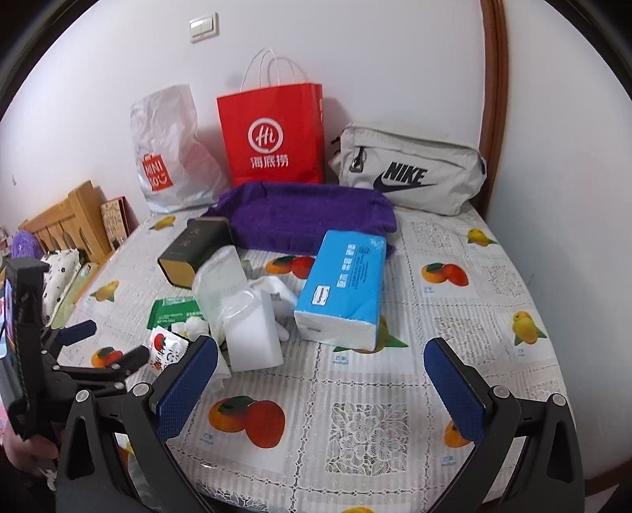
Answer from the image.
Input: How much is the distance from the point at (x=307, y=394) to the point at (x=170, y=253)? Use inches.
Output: Just about 11.1 in.
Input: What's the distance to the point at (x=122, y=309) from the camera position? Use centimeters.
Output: It's about 31.3 cm away.
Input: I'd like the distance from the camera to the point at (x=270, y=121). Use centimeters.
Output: Somewhere near 45.9 cm.
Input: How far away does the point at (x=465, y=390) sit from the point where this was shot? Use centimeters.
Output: Its depth is about 6.6 cm.
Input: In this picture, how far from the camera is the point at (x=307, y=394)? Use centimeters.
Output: It's roughly 23.0 cm from the lens.
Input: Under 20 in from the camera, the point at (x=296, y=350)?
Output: Yes.
